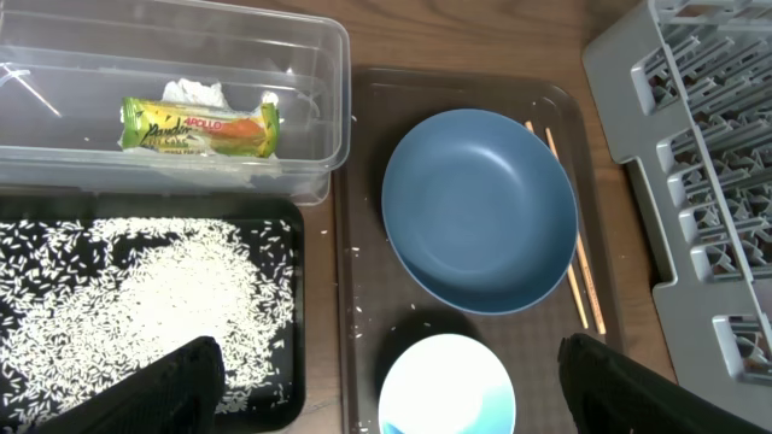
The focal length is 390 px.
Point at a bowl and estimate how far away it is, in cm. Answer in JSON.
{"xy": [478, 205], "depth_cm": 41.8}
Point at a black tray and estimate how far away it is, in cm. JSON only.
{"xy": [237, 209], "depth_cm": 35.6}
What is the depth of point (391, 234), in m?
0.357
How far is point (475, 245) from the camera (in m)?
0.407
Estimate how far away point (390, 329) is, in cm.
37.0
